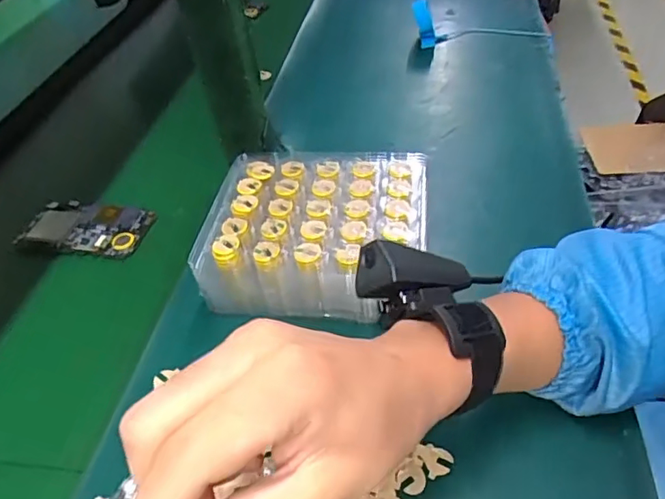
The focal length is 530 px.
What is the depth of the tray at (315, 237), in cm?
43.8
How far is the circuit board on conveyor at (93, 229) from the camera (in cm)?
52.5
